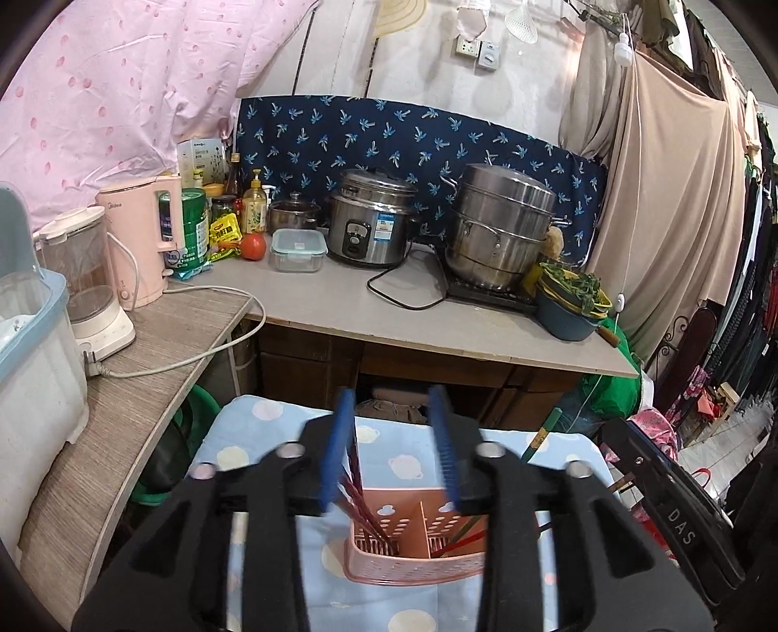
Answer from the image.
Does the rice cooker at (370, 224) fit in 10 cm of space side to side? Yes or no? No.
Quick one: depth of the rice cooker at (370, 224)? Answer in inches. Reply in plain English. The rice cooker at (370, 224) appears at a camera distance of 30.5 in.
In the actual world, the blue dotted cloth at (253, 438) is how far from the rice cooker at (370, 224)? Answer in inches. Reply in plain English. The distance from the blue dotted cloth at (253, 438) to the rice cooker at (370, 224) is 23.6 in.
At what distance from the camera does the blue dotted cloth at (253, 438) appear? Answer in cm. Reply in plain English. The blue dotted cloth at (253, 438) has a depth from the camera of 37.2 cm.
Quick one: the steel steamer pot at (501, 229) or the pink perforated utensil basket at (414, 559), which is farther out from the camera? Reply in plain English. Ranking the pink perforated utensil basket at (414, 559) and the steel steamer pot at (501, 229) by depth, the farther comes out as the steel steamer pot.
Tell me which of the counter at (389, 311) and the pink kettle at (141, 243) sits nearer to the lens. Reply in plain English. Depth-wise, of the counter at (389, 311) and the pink kettle at (141, 243), the nearer is the pink kettle.
